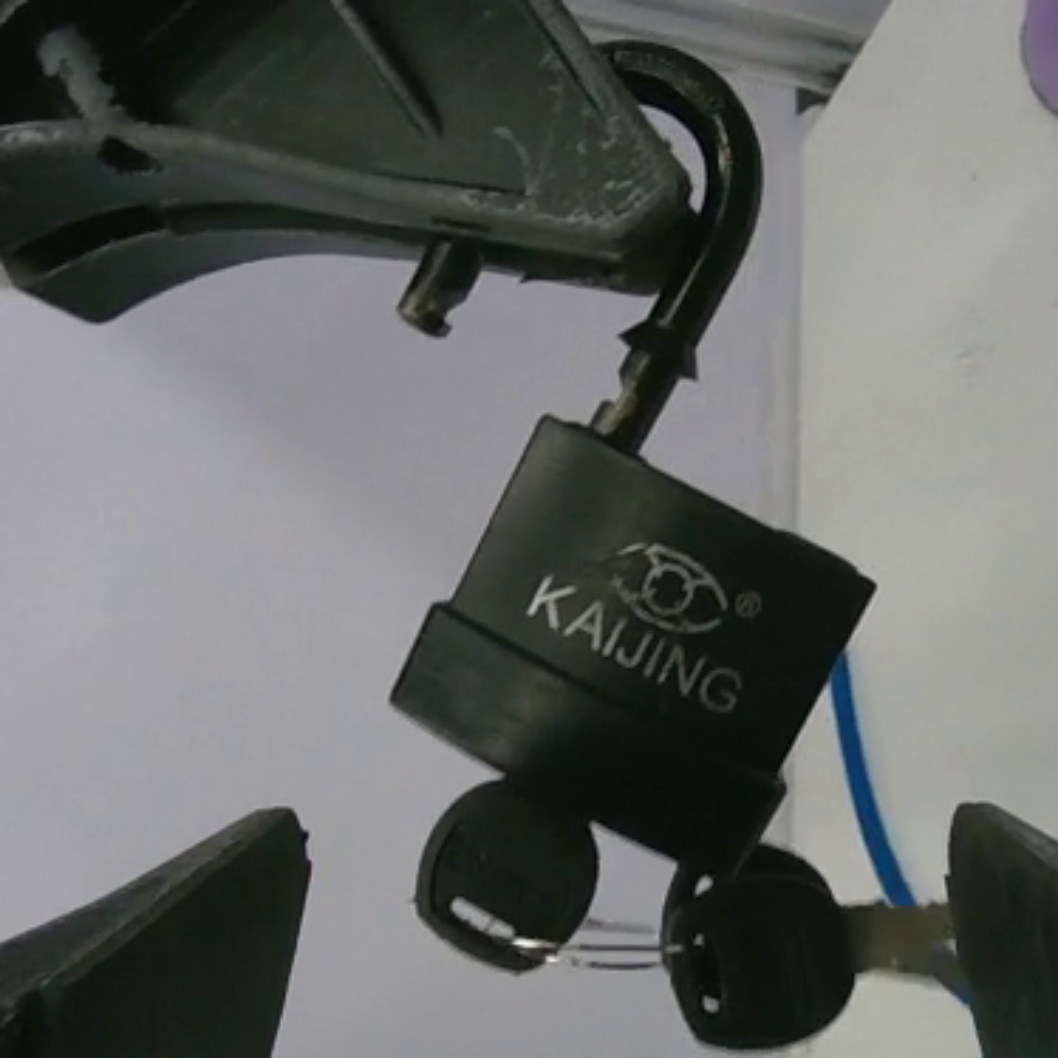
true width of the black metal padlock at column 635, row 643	5.1 centimeters.
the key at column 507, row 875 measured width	2.6 centimeters.
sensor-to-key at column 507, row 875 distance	16.4 centimeters.
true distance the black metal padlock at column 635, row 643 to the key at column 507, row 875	4.1 centimeters.
